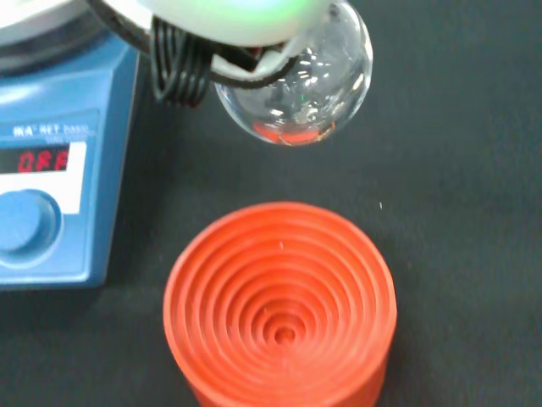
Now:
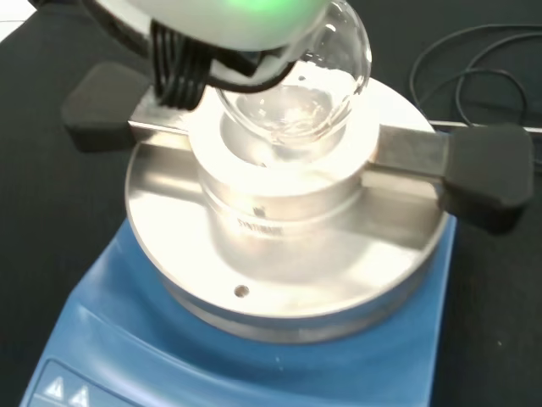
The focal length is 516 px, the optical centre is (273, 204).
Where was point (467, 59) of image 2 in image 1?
out of view
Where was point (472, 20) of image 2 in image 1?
out of view
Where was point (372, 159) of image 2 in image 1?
out of view
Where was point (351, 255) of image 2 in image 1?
out of view
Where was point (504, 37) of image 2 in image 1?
out of view
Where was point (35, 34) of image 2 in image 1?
out of view
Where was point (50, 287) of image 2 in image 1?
out of view
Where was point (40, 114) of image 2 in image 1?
out of view
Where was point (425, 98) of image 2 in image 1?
out of view
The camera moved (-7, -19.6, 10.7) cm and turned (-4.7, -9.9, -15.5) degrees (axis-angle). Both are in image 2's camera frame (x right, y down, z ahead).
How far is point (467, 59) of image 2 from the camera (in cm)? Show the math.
Same point in image 1: out of view, so can't triangulate
Estimated depth ~ 41.0 cm
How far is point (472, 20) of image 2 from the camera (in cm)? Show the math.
Same point in image 1: out of view, so can't triangulate
Estimated depth ~ 43.9 cm
